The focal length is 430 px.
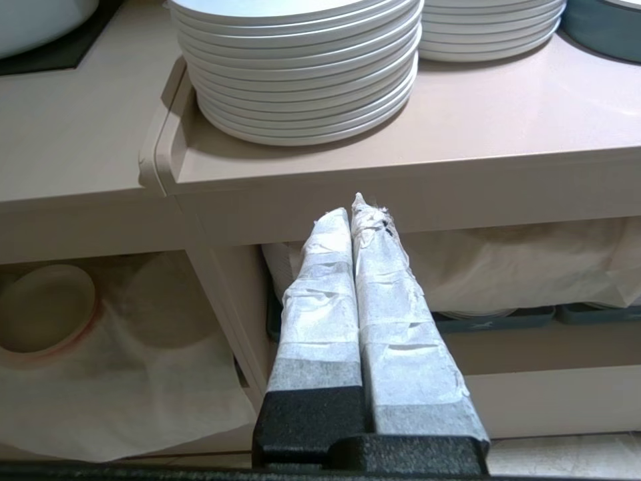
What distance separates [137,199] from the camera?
40.3cm

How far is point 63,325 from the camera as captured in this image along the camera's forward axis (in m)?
0.794

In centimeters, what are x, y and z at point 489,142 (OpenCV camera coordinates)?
(15.6, -9.1, 39.8)

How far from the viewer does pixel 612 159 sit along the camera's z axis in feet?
1.292

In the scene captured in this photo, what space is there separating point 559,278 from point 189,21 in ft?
2.124

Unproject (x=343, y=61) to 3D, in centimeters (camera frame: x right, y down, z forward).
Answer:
(1.8, -14.5, 34.8)

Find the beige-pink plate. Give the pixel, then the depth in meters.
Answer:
(45, 308), 0.823 meters

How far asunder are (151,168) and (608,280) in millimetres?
710

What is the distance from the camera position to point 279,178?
1.288 ft

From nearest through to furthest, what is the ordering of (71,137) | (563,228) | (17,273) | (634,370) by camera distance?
(71,137) → (563,228) → (634,370) → (17,273)

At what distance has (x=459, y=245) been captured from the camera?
2.137ft

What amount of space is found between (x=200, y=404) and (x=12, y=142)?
50.4 cm

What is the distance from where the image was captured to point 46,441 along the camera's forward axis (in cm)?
74.9

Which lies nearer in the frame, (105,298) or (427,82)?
(427,82)

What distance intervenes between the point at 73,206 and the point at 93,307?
1.518 ft

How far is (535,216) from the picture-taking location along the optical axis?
1.460 ft

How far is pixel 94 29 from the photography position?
0.649m

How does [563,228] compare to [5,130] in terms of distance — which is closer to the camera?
[5,130]
